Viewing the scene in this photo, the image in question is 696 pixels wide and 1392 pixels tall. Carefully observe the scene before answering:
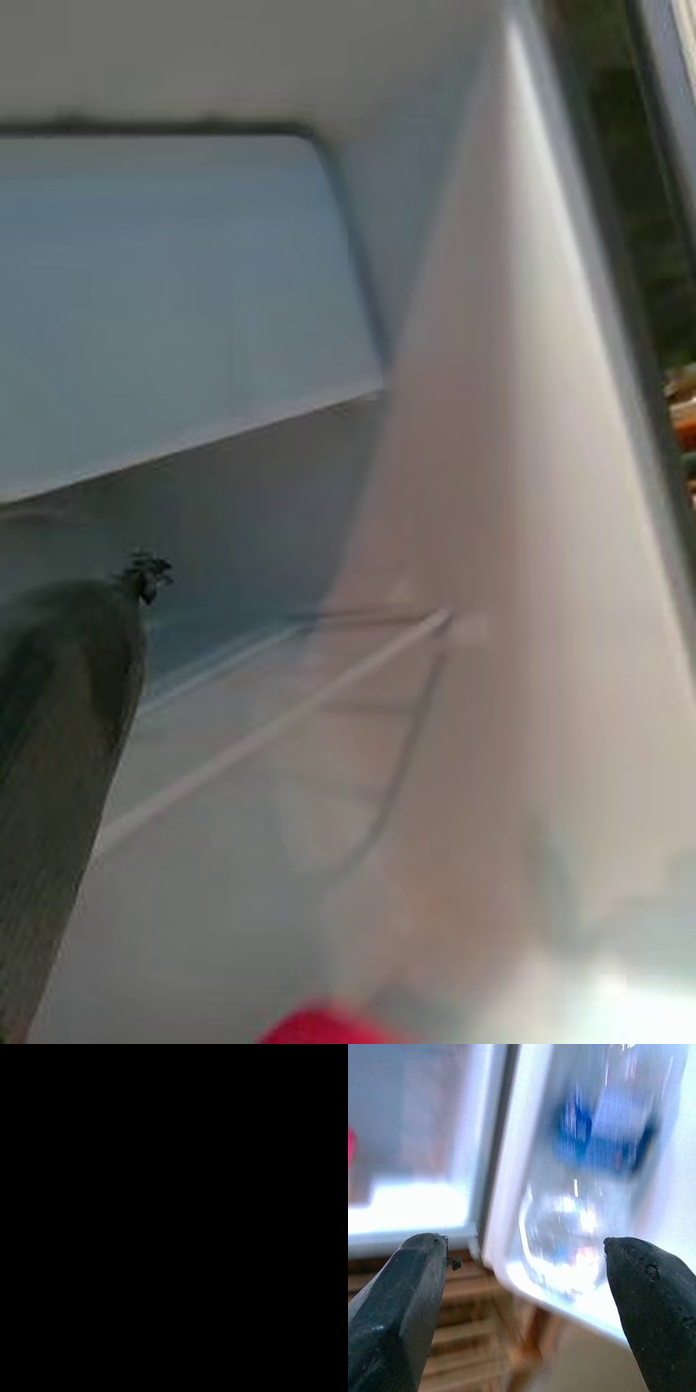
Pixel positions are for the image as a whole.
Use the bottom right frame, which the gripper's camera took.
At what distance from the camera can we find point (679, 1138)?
20.0cm

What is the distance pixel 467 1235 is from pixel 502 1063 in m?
0.207

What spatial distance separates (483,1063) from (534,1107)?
0.161 meters

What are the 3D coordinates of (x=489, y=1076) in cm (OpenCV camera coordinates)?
(-3.4, -14.9, 30.3)

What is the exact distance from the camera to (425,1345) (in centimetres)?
7.4

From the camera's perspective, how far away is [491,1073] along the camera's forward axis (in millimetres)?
300

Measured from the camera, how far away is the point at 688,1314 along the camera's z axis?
0.062 metres

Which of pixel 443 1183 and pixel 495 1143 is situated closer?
pixel 495 1143

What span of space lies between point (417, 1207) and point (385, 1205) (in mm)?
41

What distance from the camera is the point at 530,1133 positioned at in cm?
19.9

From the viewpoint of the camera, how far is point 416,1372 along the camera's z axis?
0.069 meters

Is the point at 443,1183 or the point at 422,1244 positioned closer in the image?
the point at 422,1244

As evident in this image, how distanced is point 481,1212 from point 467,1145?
0.093 meters

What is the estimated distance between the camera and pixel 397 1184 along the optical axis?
429mm

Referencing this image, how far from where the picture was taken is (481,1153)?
34.0 centimetres

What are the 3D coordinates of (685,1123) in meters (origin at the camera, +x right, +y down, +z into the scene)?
(0.106, -0.061, 0.195)

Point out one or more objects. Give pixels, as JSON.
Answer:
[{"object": "bottle", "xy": [599, 1181]}]

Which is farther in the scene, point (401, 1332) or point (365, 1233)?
point (365, 1233)
